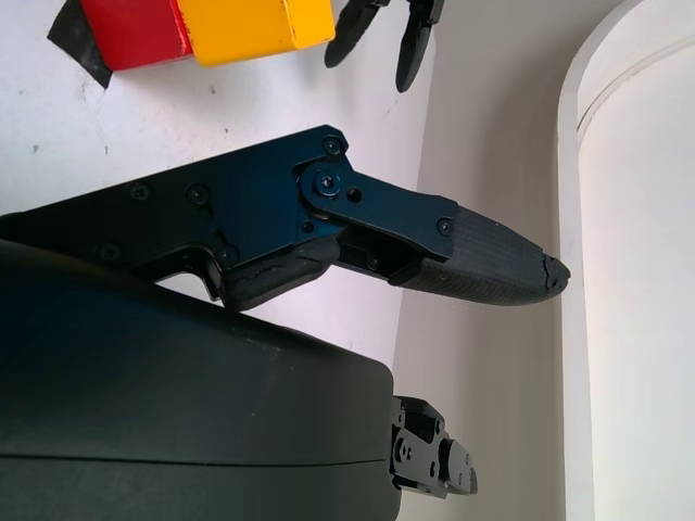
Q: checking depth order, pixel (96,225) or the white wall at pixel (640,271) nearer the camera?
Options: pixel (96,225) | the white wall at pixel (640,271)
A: pixel (96,225)
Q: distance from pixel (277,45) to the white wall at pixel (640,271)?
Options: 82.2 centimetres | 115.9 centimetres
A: 82.2 centimetres
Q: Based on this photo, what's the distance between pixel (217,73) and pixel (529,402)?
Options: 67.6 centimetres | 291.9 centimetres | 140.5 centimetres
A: 67.6 centimetres
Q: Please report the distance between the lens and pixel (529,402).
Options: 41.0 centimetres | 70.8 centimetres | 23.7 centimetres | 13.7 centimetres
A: 70.8 centimetres
